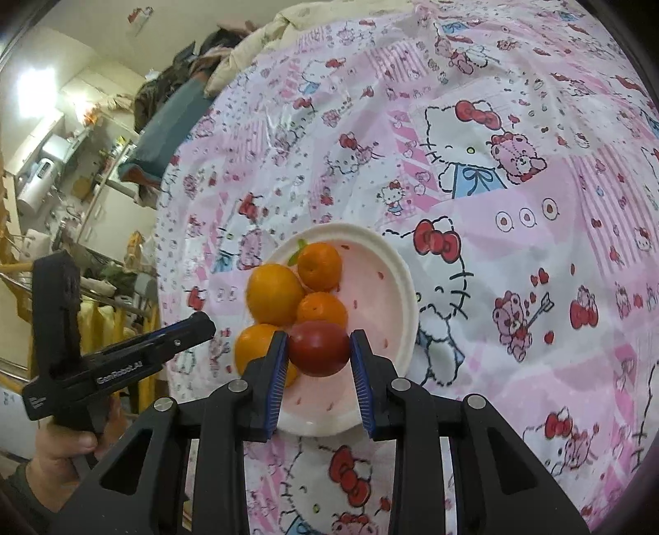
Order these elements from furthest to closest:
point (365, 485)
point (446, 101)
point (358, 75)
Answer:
point (358, 75)
point (446, 101)
point (365, 485)

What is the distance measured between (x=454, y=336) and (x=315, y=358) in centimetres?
11.0

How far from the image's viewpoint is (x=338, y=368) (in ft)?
0.378

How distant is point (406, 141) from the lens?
0.243m

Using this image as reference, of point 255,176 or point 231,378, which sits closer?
point 231,378

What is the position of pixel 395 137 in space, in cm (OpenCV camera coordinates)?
(8.7, -15.7, 25.3)

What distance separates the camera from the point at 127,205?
196.0 centimetres

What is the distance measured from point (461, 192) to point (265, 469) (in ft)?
1.092

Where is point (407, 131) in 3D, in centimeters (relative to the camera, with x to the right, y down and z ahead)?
(10.0, -16.3, 24.6)

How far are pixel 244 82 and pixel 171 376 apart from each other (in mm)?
659

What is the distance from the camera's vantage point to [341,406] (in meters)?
0.188

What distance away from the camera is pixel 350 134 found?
27.0 cm

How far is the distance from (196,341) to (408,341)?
16.3cm

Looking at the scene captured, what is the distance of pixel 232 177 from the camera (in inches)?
16.46

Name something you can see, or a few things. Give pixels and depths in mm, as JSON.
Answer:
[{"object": "red tomato", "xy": [318, 347], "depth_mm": 111}, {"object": "plate", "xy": [396, 288], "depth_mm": 195}]

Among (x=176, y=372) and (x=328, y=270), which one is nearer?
(x=328, y=270)

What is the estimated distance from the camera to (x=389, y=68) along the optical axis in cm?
26.5

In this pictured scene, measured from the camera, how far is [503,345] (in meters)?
0.143
